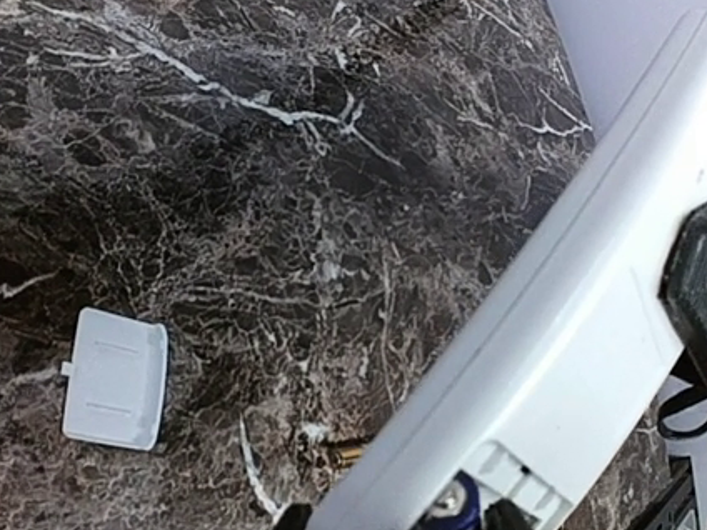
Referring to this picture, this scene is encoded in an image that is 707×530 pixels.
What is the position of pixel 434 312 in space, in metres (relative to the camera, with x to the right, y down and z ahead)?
(0.048, 0.028, 0.335)

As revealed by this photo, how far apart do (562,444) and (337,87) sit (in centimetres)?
27.7

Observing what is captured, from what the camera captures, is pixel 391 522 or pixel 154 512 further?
pixel 154 512

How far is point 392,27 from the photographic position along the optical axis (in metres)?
0.385

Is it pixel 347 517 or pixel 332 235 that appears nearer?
pixel 347 517

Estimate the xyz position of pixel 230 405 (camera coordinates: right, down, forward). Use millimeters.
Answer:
(-52, 59, 233)

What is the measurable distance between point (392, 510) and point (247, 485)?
170 millimetres

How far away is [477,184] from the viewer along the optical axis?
404 mm

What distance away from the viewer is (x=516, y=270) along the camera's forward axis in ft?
0.285

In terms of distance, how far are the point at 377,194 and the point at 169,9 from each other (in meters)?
0.155

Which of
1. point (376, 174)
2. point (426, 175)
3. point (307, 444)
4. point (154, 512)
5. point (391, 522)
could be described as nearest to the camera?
point (391, 522)

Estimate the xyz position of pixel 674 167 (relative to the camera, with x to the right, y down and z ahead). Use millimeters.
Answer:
(53, -16, 84)

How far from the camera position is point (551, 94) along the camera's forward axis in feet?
1.794

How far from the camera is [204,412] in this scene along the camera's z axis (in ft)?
0.734

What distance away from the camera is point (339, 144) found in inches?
12.46

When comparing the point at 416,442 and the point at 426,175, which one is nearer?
the point at 416,442

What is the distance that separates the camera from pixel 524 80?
51.3 cm

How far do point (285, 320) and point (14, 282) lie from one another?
0.123 m

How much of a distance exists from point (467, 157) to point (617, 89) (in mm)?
393

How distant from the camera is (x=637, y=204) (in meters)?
0.082

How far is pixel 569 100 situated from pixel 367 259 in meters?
0.401

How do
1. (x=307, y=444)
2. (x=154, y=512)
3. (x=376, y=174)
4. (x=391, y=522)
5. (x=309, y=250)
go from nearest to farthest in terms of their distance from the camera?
(x=391, y=522) → (x=154, y=512) → (x=307, y=444) → (x=309, y=250) → (x=376, y=174)

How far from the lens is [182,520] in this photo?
20.4 centimetres
